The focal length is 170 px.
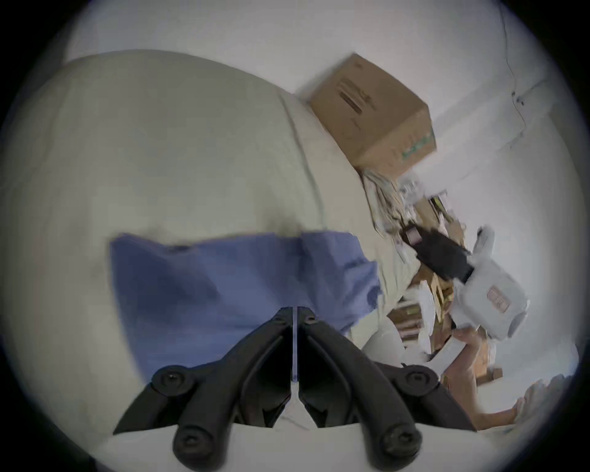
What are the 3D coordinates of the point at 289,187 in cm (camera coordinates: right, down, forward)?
(-1.2, -10.3, 35.9)

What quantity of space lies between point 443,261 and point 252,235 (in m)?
0.264

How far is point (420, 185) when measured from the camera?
1.169 meters

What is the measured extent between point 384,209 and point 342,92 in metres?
0.719

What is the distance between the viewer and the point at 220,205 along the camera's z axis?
23.7 centimetres

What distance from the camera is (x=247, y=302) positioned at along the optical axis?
19.0 cm

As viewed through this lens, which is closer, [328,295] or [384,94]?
[328,295]

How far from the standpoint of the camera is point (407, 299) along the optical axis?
78.6cm

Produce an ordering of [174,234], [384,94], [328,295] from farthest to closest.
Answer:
1. [384,94]
2. [328,295]
3. [174,234]

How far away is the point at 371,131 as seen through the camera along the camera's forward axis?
68.9 centimetres

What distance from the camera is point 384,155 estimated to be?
0.775 m

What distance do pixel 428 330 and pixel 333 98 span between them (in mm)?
1398

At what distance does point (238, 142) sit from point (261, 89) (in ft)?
1.720

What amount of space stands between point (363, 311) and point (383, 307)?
0.507 feet

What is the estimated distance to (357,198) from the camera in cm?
60.2

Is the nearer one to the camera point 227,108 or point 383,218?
point 227,108

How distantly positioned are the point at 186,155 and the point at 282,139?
29.7 centimetres

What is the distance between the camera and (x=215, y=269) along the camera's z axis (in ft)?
0.605

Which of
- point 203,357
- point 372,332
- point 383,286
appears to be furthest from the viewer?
point 383,286

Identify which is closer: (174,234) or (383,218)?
(174,234)

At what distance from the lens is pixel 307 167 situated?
0.456 m

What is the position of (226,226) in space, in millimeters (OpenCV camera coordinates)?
(-96, -15, 230)

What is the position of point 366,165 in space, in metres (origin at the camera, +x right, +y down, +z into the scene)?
(0.371, -0.374, 0.819)
